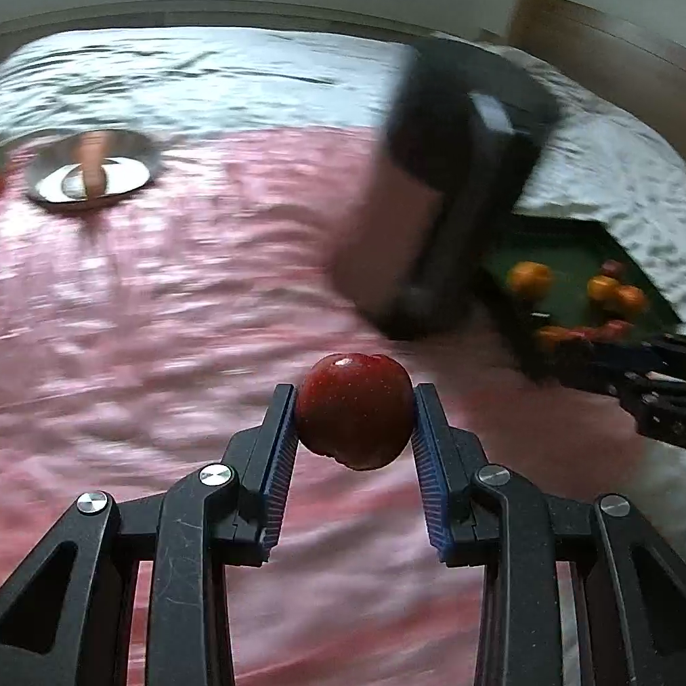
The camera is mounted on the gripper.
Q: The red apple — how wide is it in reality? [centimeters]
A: I'd say 3.2 centimetres.
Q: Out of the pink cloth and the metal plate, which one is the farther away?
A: That's the metal plate.
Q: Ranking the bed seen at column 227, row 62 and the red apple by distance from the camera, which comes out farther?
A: The bed is farther.
